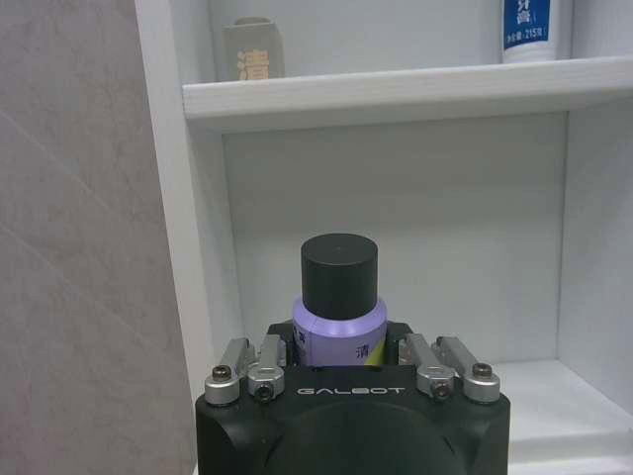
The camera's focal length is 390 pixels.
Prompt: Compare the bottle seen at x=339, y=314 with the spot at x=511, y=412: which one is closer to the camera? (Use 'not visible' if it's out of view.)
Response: The bottle seen at x=339, y=314.

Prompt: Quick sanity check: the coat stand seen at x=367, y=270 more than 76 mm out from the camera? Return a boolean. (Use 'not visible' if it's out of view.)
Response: not visible

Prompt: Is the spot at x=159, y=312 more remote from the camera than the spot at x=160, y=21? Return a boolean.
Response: True

